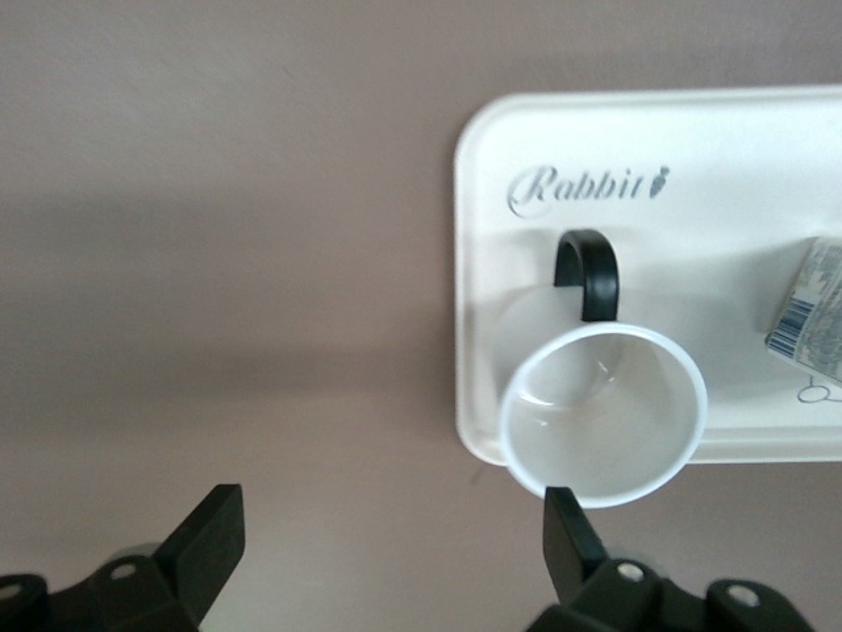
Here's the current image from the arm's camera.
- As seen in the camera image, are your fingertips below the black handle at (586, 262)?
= yes
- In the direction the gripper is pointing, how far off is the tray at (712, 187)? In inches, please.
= 4.9
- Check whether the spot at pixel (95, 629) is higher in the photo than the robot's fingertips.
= no
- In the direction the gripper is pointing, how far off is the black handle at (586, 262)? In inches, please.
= 2.7
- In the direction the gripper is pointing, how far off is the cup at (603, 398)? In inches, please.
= 5.7
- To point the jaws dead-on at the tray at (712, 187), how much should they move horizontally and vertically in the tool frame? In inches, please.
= right: 6.6, then up: 4.9
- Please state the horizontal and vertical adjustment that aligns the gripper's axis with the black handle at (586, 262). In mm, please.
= right: 81, then up: 83
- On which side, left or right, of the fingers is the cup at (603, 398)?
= right
